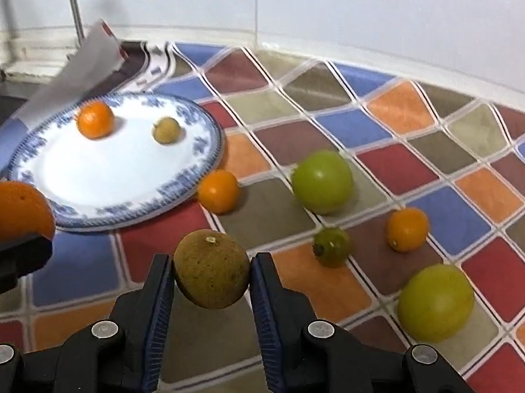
How wide is the yellow-green fruit at <211, 263> where the fingers would close on it? That'd be about 25 mm.
What is the depth value of the yellow-green fruit at <211, 263>? The depth is 112 mm.
What is the depth value of the orange at <11, 209>? 142 mm from the camera.
